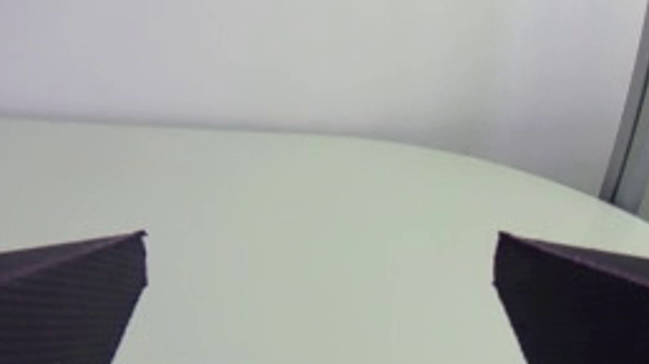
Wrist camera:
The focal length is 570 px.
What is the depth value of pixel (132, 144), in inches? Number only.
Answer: 30.8
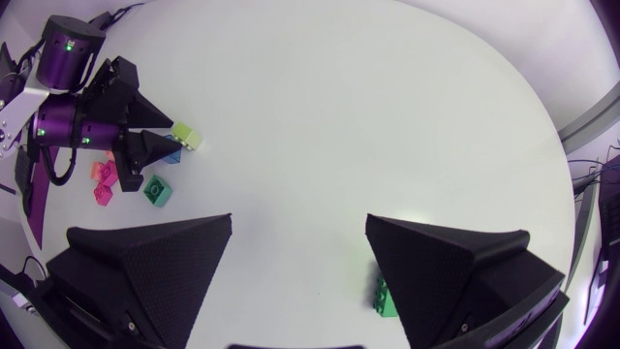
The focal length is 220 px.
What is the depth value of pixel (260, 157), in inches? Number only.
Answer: 10.9
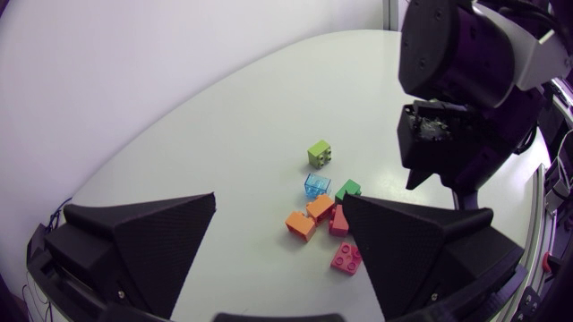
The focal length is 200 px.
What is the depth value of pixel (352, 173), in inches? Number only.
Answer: 11.5
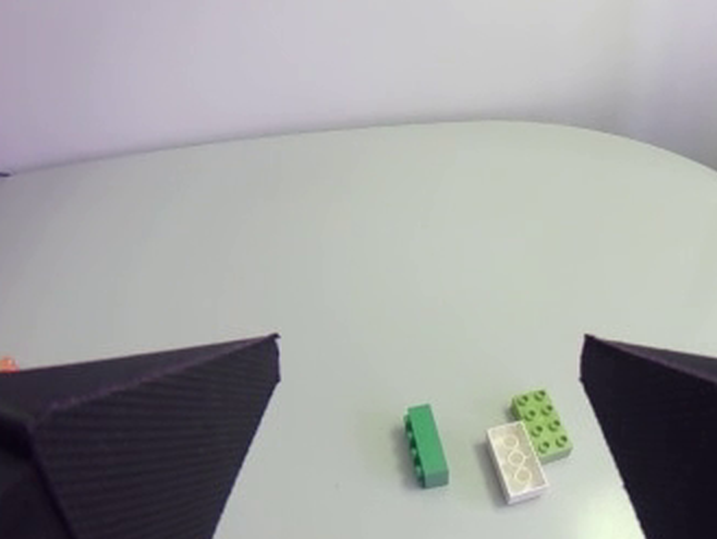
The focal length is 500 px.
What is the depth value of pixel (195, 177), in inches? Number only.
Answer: 30.1
